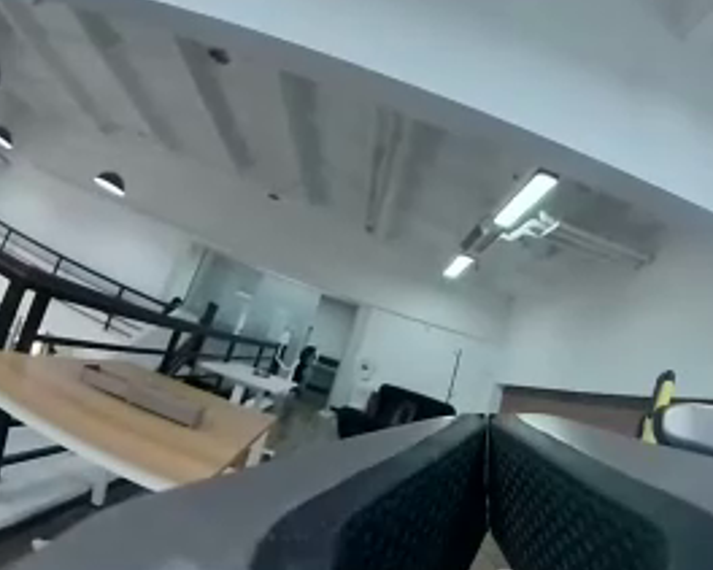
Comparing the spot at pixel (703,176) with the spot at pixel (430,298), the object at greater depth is the spot at pixel (430,298).
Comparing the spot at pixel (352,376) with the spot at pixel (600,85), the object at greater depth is the spot at pixel (352,376).
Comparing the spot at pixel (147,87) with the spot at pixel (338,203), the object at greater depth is the spot at pixel (338,203).
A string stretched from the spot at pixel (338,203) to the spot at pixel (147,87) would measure 3.45 m.
